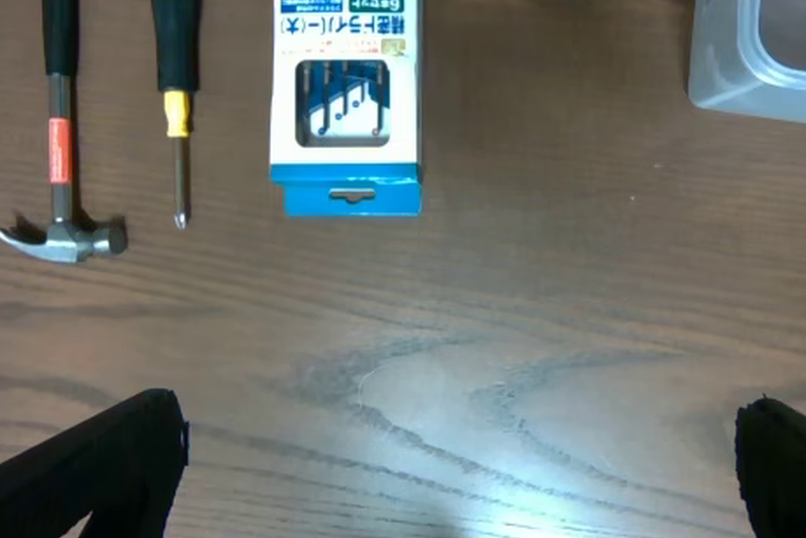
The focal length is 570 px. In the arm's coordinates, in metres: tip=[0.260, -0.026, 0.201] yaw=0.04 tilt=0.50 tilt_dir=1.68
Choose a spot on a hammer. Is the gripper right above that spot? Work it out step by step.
Hammer: at (74, 239)
Spot straight below the gripper: (473, 303)
Offset right in the picture ≈ -0.216 m
Offset up in the picture ≈ 0.032 m
Picture right, in the arm's axes = (cos(yaw), sin(yaw)) = (cos(0.04), sin(0.04)) = (0.999, 0.040)
Picture up, in the arm's axes = (-sin(yaw), cos(yaw)) = (-0.040, 0.999)
Move = offset right × picture right + offset up × picture up = -0.216 × (0.999, 0.040) + 0.032 × (-0.040, 0.999) = (-0.217, 0.023) m
Target = tip + move = (0.260, -0.026) + (-0.217, 0.023) = (0.043, -0.003) m
Length of the move = √((-0.217)² + 0.023²) = 0.218 m
Lined up (within 0.02 m)? 0.218 ≥ 0.02, so no
